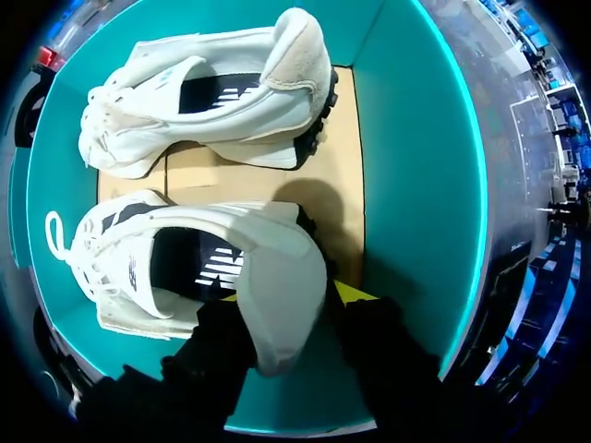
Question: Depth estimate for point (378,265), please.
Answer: 15.8 cm

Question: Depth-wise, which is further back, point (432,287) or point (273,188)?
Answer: point (273,188)

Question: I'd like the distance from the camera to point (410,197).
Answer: 10.9 cm

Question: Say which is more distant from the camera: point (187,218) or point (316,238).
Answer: point (316,238)

